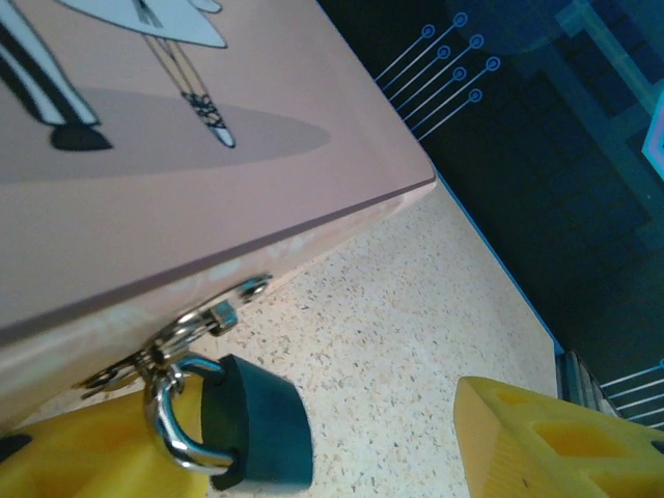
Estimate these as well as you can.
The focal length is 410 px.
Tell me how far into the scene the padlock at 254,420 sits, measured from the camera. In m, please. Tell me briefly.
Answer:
About 0.070 meters from the camera.
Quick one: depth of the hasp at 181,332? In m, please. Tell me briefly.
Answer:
0.064 meters from the camera.
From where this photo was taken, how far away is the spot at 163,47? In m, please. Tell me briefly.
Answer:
Around 0.063 meters.
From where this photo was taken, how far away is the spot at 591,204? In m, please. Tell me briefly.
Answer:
It's about 0.511 meters away.
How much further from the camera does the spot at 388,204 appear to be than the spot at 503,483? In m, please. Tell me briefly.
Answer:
0.032 meters farther.
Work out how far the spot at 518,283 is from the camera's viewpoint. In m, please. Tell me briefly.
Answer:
Close to 0.574 meters.
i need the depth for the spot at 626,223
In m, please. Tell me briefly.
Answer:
Somewhere near 0.499 meters.
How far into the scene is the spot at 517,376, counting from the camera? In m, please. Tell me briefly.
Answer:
Depth: 0.348 meters.
